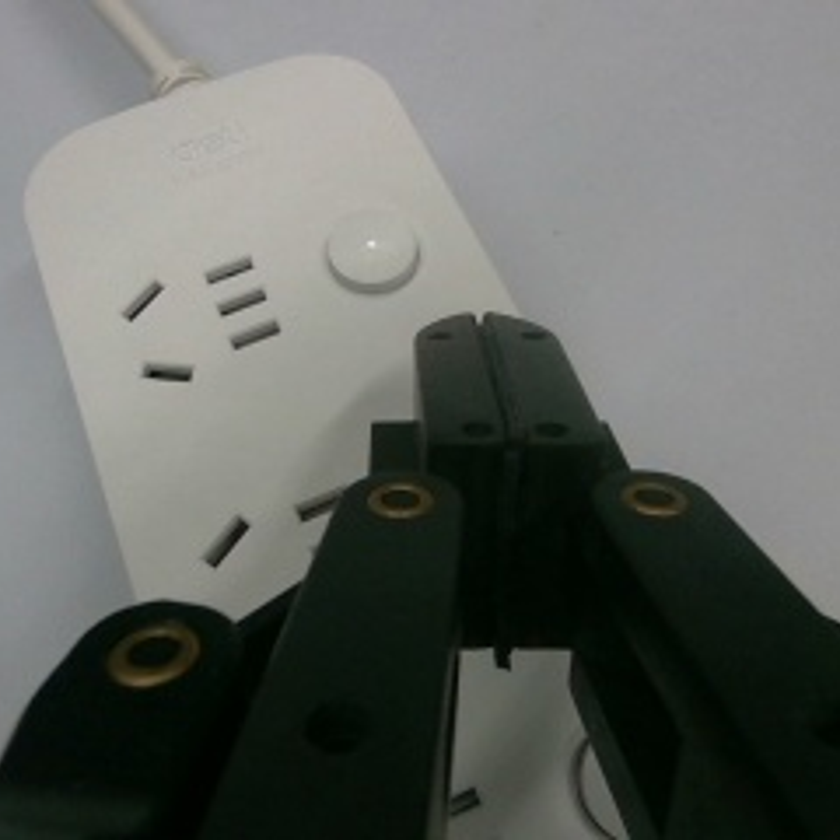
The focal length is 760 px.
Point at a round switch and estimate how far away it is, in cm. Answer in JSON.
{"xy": [372, 250], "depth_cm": 12.4}
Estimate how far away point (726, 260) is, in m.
0.16
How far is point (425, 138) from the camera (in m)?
0.17
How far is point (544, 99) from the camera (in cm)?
17.5
